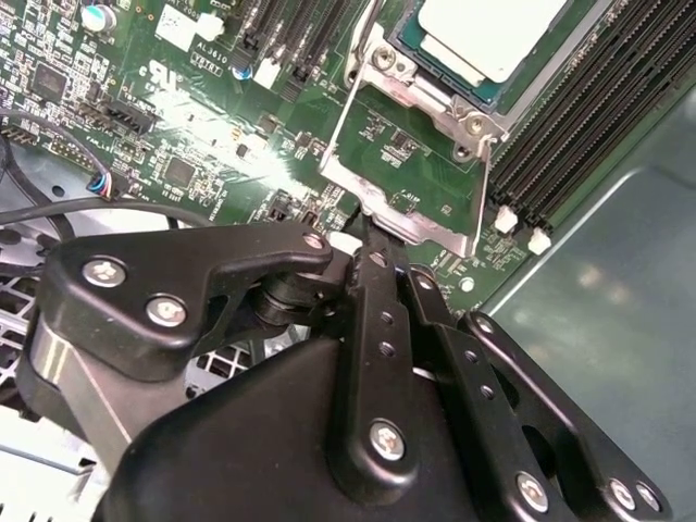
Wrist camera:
I'd like to know which is nearer the camera: the spot at <212, 321> or the spot at <584, 392>.
Answer:
the spot at <212, 321>
Between the spot at <505, 337> and the spot at <340, 61>, which is nearer the lens?
Answer:
the spot at <505, 337>
Estimate the distance between the camera and the spot at <376, 317>. In centimeters, please. No need to be exact.
Answer:
approx. 9 cm
Judge whether the spot at <541, 378> lies more than 24 cm away from the camera.
Answer:
no
If I drew a straight line from the spot at <340, 61> to the spot at <584, 392>, how long would it be? In centimeters, please. No need to be exact.
Answer:
approx. 19 cm
How far is it from the spot at <212, 321> over to the spot at <541, 378>? In centimeters, please. No need to be exact.
Answer:
approx. 8 cm
